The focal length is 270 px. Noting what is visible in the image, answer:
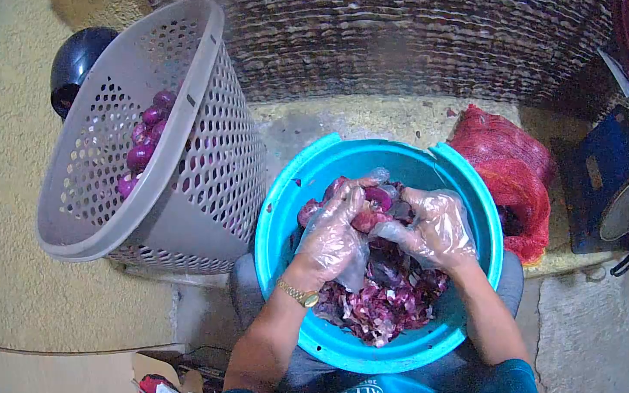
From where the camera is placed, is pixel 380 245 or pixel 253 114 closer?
pixel 380 245

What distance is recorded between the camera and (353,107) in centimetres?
69.0

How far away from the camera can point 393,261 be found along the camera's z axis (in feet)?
1.352

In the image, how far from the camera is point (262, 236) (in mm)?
410

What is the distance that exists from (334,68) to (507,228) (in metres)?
0.535

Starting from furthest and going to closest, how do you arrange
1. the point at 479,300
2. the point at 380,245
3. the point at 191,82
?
the point at 380,245 > the point at 479,300 > the point at 191,82

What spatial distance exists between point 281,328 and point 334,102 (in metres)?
0.589

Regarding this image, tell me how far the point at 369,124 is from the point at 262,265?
1.491 ft

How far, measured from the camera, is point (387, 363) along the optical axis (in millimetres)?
333

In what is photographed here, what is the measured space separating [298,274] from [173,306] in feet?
2.789

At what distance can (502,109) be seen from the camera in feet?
2.072

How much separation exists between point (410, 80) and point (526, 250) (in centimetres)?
49.2

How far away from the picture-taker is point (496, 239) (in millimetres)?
354

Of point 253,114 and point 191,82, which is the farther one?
point 253,114

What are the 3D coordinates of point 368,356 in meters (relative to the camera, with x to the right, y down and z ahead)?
(0.079, 0.246, 0.350)

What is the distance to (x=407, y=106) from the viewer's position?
2.200ft

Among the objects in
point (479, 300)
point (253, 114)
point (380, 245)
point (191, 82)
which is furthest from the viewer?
point (253, 114)

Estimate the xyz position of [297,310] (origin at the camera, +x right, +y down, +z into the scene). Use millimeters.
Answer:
(-25, 150, 331)

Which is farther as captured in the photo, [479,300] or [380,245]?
[380,245]

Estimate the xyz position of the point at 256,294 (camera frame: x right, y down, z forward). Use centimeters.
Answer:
(-9.1, 14.9, 38.4)

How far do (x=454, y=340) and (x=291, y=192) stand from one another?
1.187 feet

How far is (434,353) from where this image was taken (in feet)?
1.068

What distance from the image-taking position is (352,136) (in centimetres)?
66.2
